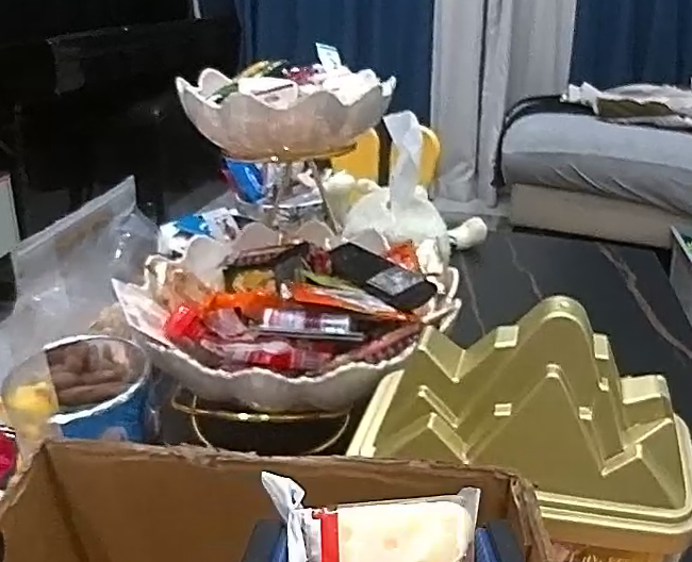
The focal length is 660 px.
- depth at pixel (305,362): 19.0 in
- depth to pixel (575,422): 12.6 in
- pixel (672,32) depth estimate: 88.0 in
